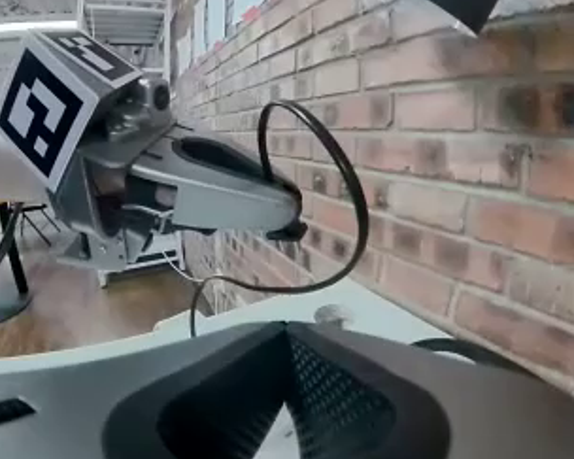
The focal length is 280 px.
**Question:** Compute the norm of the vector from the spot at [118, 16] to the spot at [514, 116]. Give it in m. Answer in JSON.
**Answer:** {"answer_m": 2.221}

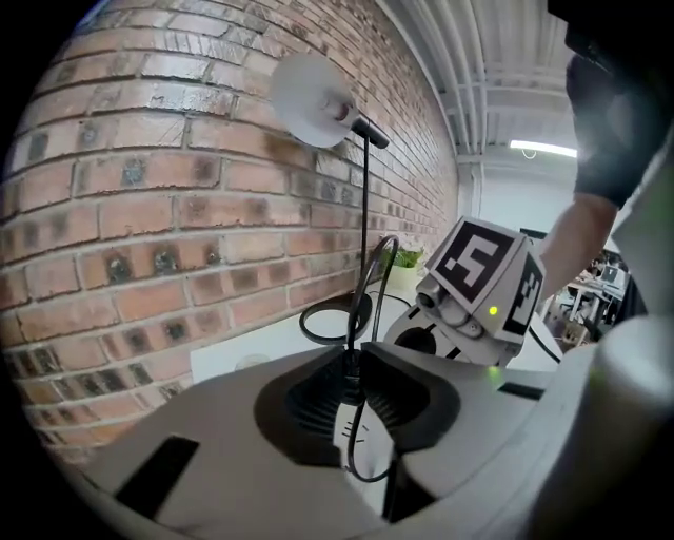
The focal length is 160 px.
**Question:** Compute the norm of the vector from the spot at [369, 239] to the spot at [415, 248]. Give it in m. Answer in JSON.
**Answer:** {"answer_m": 0.168}

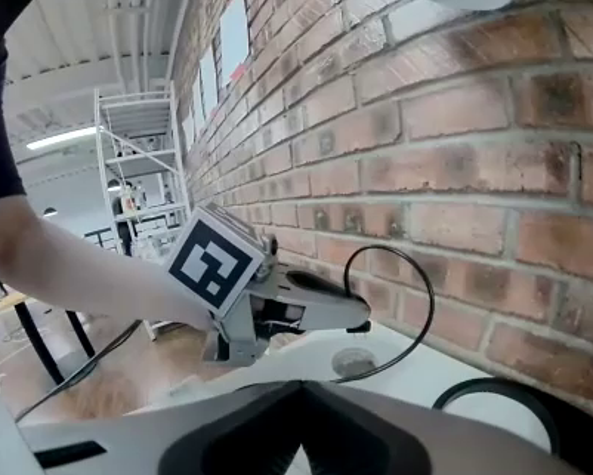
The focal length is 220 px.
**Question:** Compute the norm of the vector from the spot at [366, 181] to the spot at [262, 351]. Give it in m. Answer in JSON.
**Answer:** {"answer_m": 0.252}

